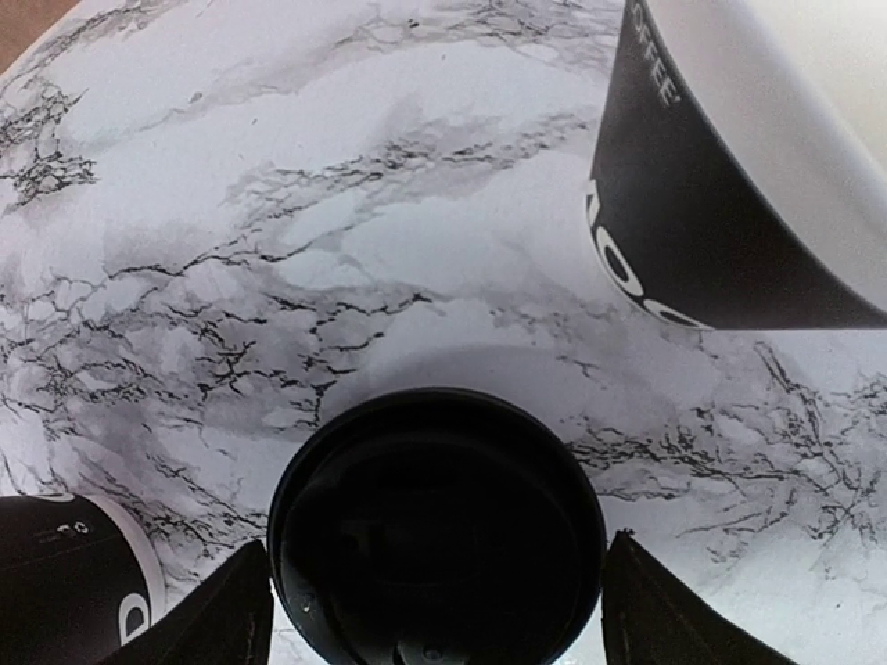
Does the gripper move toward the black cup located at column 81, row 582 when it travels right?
No.
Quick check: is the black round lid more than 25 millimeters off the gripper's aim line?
No.
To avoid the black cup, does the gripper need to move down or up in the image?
Up.
